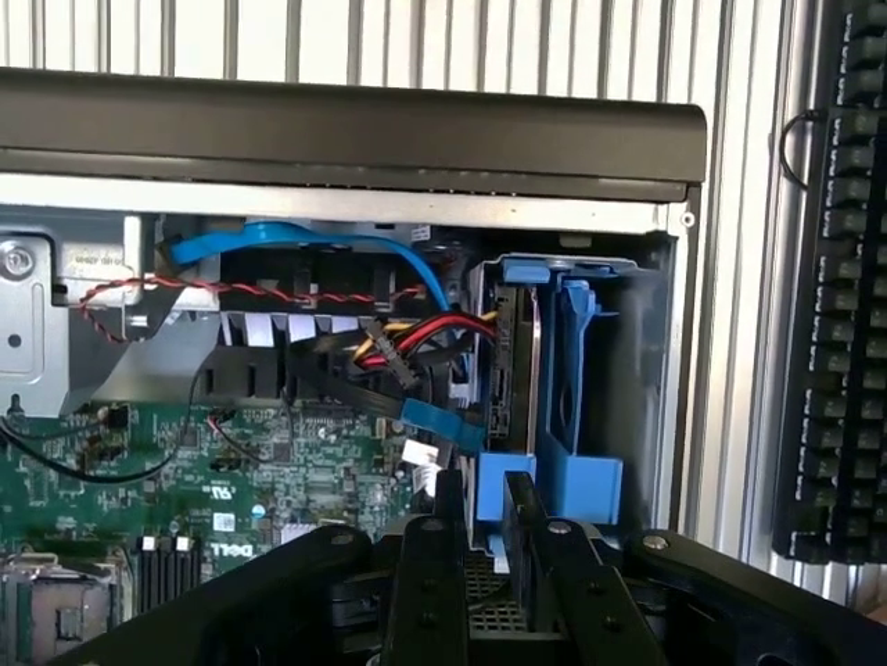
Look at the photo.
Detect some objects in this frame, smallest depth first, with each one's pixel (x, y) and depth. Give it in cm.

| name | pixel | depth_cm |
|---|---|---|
| black keyboard | [832, 490] | 34.0 |
| green motherboard | [325, 464] | 34.4 |

